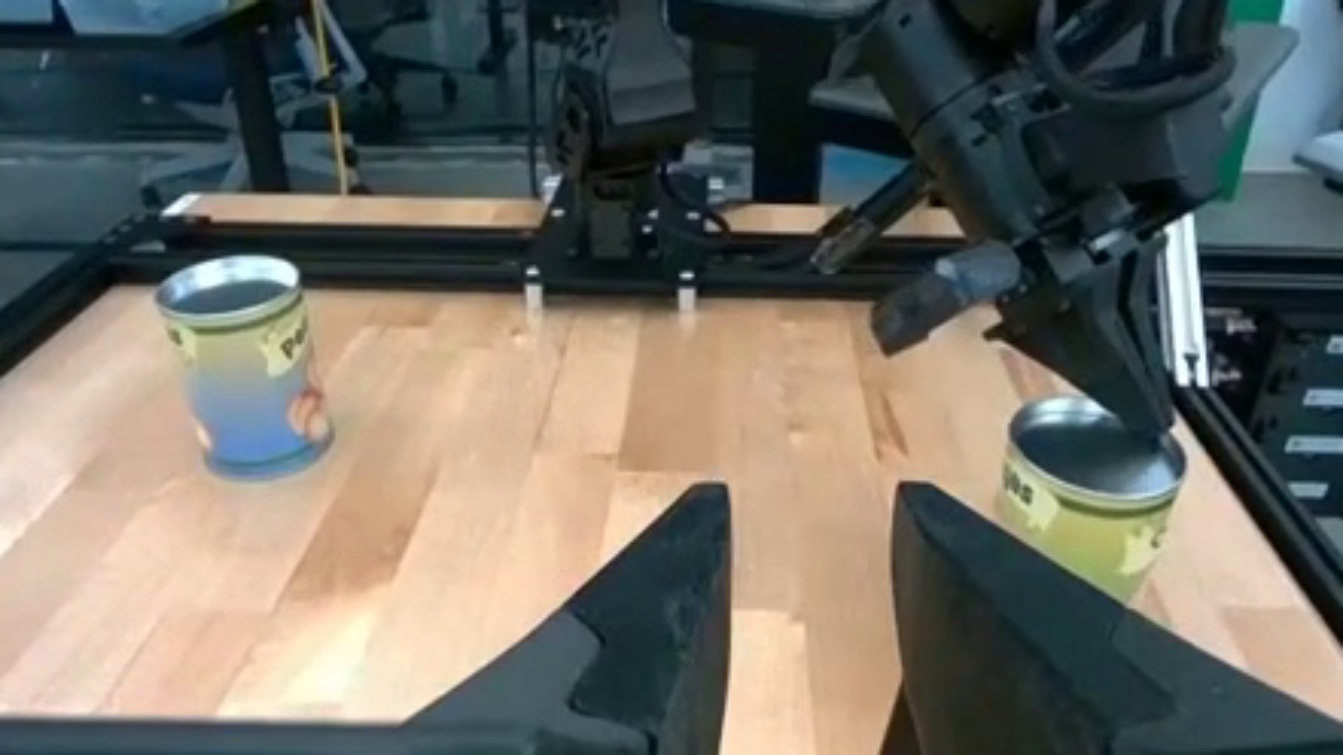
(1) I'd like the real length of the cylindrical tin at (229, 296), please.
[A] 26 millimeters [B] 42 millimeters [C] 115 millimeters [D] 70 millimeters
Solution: [C] 115 millimeters
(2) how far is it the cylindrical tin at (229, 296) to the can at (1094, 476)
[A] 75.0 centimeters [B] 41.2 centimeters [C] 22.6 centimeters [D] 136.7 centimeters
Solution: [B] 41.2 centimeters
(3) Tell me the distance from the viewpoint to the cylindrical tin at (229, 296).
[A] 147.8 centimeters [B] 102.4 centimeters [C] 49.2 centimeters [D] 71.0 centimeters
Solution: [C] 49.2 centimeters
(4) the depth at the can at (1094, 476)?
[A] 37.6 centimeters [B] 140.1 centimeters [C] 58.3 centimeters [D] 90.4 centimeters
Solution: [A] 37.6 centimeters
